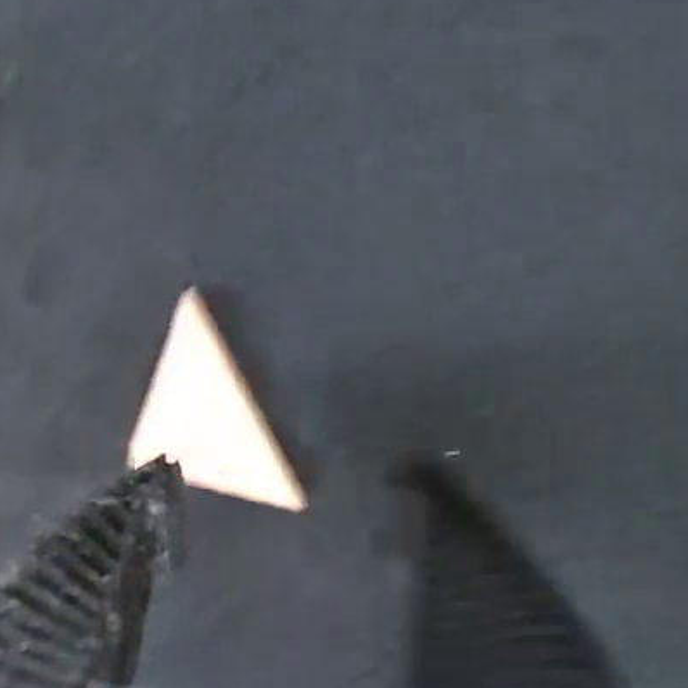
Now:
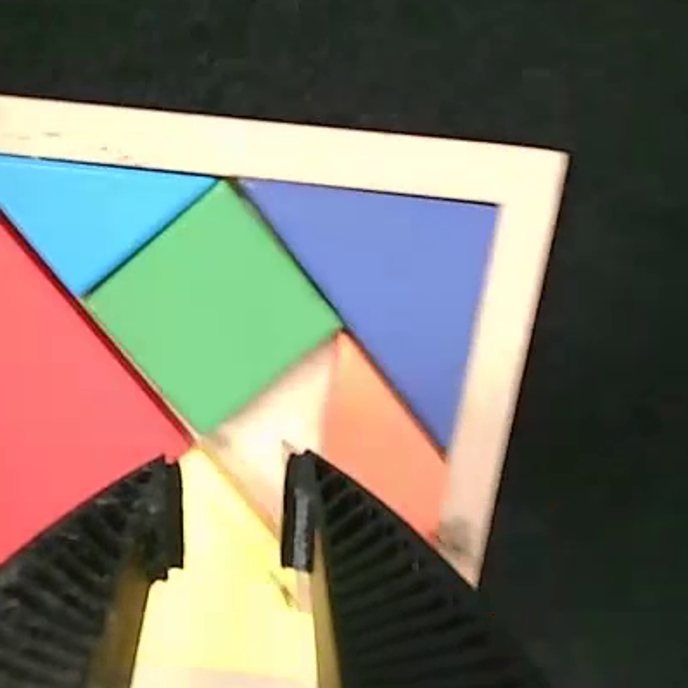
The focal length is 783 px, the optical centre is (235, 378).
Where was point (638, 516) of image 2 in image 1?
hidden
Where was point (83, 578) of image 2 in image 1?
on the gripper
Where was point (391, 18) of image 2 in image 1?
out of view
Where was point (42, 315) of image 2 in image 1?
out of view
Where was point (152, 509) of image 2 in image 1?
on the gripper
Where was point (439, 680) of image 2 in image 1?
on the gripper
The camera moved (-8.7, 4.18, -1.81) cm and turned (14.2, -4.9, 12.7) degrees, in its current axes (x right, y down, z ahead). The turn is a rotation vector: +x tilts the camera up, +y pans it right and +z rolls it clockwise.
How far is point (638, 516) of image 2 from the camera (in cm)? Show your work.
In image 1: hidden, so can't triangulate
Estimated depth ≈ 17.0 cm
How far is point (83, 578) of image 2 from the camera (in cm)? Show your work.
In image 1: it moves with the camera, so can't triangulate
Estimated depth ≈ 10.2 cm
